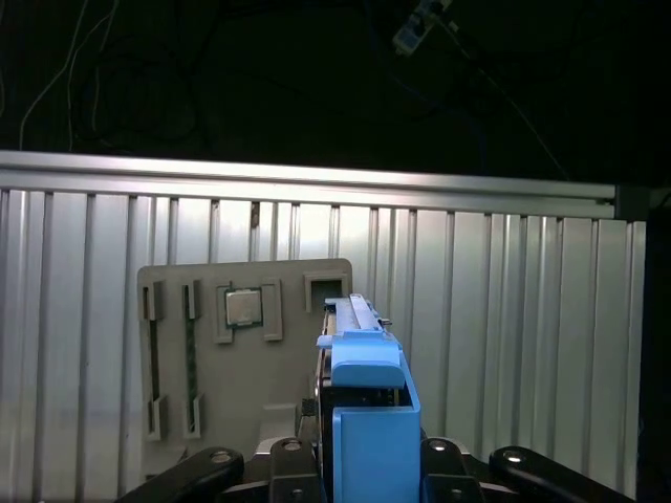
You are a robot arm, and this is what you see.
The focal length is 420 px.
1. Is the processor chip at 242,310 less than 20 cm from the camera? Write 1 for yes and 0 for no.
0
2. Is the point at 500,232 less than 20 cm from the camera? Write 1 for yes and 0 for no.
0
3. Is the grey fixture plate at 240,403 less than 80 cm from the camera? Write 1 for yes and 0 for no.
1
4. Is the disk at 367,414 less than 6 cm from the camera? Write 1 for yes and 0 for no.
0
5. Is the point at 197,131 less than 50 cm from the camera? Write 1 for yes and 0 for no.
0
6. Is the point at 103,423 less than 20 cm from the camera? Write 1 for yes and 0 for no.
0
